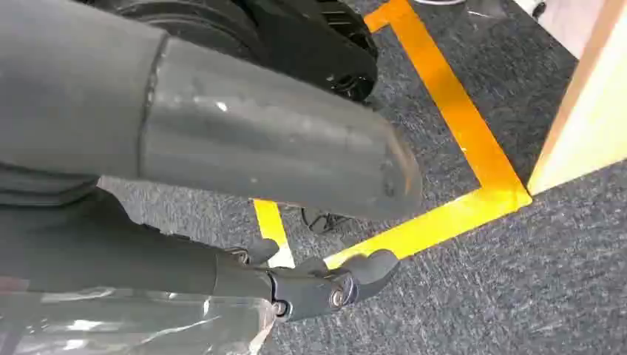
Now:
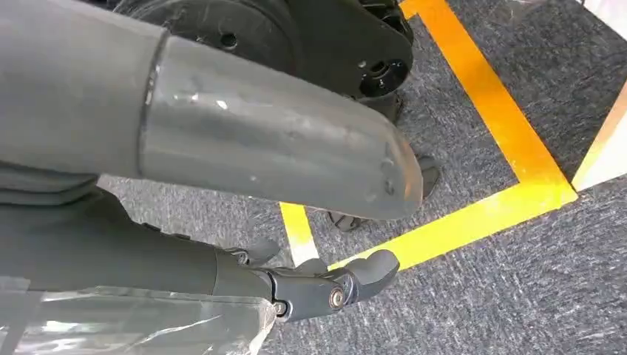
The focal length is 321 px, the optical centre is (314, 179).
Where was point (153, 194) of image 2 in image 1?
[126, 198]
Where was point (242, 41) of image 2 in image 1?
hidden
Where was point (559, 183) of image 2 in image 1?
[516, 187]
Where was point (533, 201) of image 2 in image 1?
[493, 204]
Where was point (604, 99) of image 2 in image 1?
[555, 110]
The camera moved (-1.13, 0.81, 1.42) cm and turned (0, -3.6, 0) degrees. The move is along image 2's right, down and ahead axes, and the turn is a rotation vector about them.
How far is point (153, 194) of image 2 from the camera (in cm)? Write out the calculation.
Same point in image 1: (126, 198)
Lens distortion: small
Corrected for the turn = (126, 198) rotated by (0, 3.6, 0) degrees = (152, 197)
Parallax in y = 197 - 194 = 3 px, too small to triangulate
Depth ≈ 97.2 cm
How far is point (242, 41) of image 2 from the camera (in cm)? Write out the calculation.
Same point in image 1: hidden, so can't triangulate
Depth ≈ 17.5 cm
